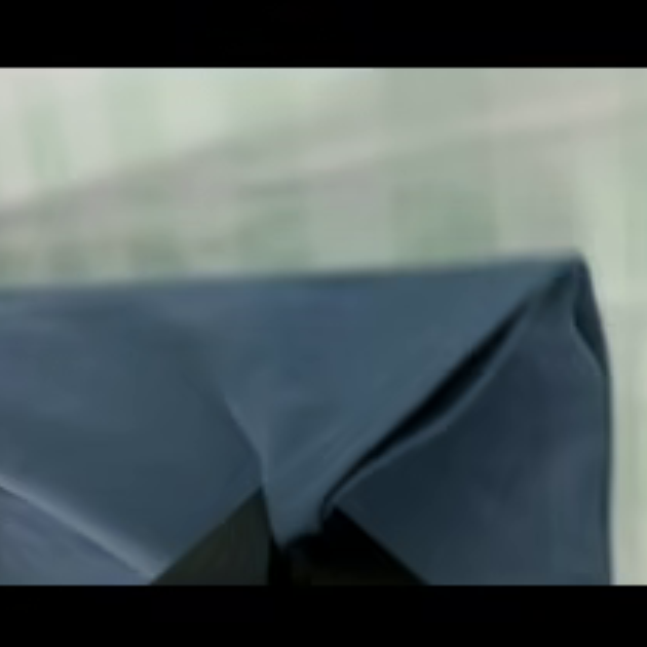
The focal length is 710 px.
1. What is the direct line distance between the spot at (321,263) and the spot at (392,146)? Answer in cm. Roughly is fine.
It comes to 6 cm.
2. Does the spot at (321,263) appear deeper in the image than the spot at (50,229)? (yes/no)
no
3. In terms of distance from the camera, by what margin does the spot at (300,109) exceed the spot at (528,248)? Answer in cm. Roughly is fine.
Around 4 cm deeper.
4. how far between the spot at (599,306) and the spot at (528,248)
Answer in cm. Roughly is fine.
Around 3 cm, point to point.
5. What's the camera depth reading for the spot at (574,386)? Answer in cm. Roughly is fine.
24 cm.
